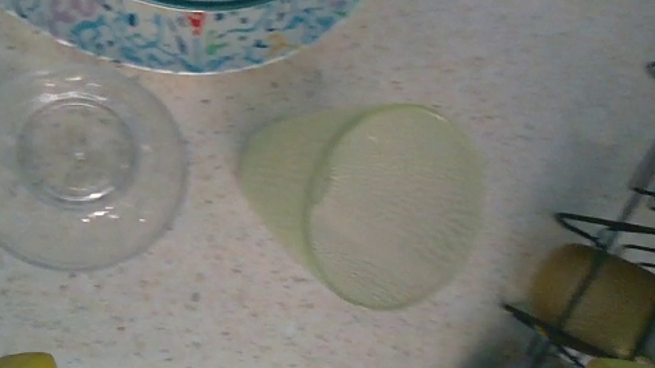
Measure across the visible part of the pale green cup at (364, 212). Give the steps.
Actual span: about 7.4 cm
Endpoints: (355, 108), (373, 308)
Span in the image = sqrt((373 - 355)^2 + (308 - 108)^2) = 201 px
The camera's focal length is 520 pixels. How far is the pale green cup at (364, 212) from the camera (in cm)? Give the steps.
Depth = focal length * actual span / span in the image = 520 * 7.4 / 201 = 19.1 cm
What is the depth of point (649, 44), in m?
0.41
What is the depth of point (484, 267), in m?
0.37
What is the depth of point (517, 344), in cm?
40.1
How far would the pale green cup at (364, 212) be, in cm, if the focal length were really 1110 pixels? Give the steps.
Depth = focal length * actual span / span in the image = 1110 * 7.4 / 201 = 40.9 cm
